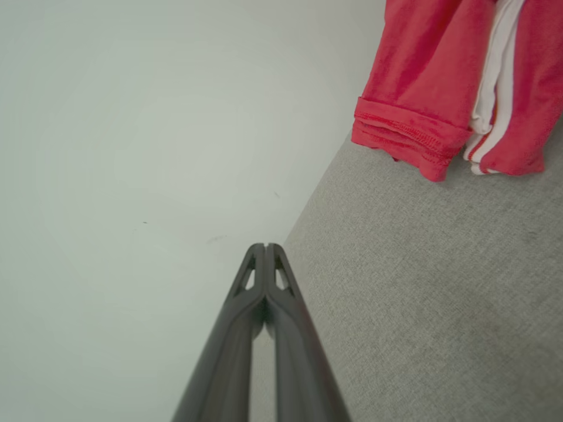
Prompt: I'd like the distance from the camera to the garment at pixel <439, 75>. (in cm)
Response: 17.5

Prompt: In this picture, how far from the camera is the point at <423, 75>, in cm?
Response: 19.0

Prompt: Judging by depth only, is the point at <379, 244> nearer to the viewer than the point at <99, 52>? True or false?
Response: true

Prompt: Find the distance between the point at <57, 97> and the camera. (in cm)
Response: 39.6

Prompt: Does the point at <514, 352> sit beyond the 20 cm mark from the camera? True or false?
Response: false

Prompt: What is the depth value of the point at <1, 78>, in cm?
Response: 37.5

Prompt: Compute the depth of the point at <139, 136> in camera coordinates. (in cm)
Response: 43.2

